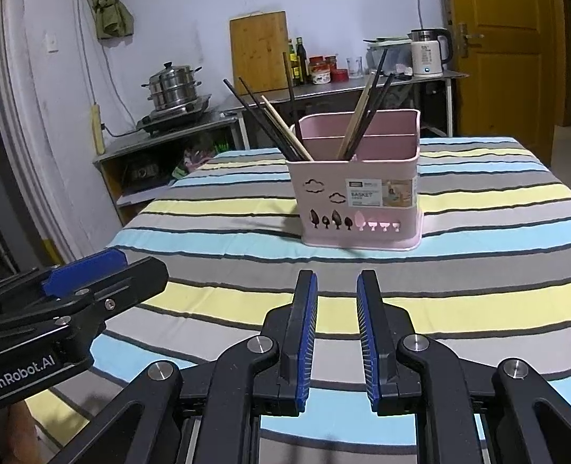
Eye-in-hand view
Operator: Quick one: depth of the spot at pixel <321, 384>? (in cm) No need to be exact.
Robot: 24 cm
Operator: I'd like the distance from the camera to the spot at pixel <171, 107>. (in cm) No need to be exact.
Robot: 139 cm
Operator: If I'm looking through this camera, how far away is the spot at pixel <354, 425>? (in cm) No need to be exact.
Robot: 20 cm
Operator: in the picture how much farther away the spot at pixel <280, 2> is than the spot at pixel <271, 206>
(in cm) No need to be exact.
Robot: 95 cm
Operator: The spot at pixel <241, 267> is how far from the camera? (in cm) No need to be exact.
Robot: 39 cm
Operator: Does the spot at pixel <244, 47> sit beyond the 80 cm mark from the camera?
Robot: Yes
Operator: Work out how far the spot at pixel <321, 384> is from the spot at pixel <354, 425>. (in cm) No need to be exact.
Robot: 5 cm
Operator: what's the real distance the spot at pixel <171, 107> to the spot at pixel <271, 206>
(in cm) No need to be exact.
Robot: 116 cm
